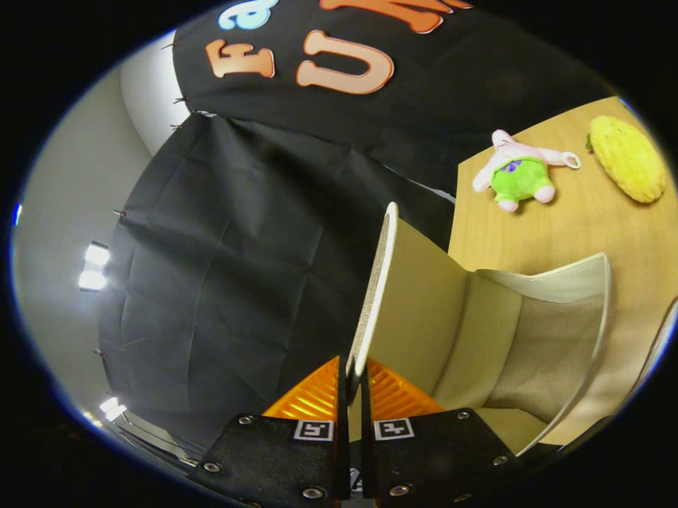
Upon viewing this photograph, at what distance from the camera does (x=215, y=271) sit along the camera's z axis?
2.683ft

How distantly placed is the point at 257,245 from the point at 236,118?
78.5 centimetres

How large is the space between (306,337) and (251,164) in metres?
0.877

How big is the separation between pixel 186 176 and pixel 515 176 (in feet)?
3.950

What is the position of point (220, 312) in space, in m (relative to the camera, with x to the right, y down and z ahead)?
(-0.464, 0.254, 0.795)

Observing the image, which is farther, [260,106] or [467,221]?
[260,106]

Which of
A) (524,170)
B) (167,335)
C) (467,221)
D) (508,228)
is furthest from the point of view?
(167,335)

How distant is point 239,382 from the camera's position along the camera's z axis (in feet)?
2.469

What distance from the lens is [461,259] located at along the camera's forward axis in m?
0.604

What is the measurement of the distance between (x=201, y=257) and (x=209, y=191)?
0.335 meters

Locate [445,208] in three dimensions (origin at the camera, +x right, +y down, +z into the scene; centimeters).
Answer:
(54.7, -27.7, 109.3)

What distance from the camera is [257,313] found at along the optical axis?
0.825 meters

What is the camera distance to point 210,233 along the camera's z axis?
2.760 ft

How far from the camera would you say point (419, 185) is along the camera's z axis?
41.74 inches

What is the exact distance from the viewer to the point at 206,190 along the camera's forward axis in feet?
2.848

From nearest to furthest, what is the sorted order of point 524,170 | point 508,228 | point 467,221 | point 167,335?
point 524,170 → point 508,228 → point 467,221 → point 167,335

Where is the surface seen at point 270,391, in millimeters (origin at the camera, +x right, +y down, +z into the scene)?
(-294, 653, 773)

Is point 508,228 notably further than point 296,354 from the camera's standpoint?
No

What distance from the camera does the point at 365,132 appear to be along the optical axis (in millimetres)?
841

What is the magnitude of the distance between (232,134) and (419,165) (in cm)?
91.6

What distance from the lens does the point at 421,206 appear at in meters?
1.059

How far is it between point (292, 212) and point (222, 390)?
0.928 m

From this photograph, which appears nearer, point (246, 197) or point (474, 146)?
point (474, 146)
